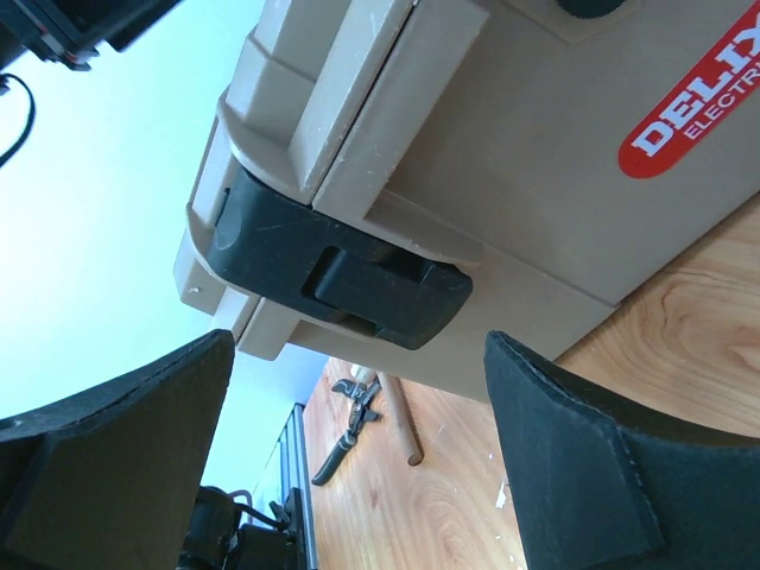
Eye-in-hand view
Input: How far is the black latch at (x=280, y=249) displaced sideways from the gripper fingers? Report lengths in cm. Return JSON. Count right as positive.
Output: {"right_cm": -3.1}
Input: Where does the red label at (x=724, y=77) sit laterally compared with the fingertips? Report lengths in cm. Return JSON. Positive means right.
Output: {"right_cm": 13.4}
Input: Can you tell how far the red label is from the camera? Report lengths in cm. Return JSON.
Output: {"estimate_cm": 16.8}
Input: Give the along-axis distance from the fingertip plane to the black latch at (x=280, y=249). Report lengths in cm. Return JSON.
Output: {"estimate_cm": 4.3}
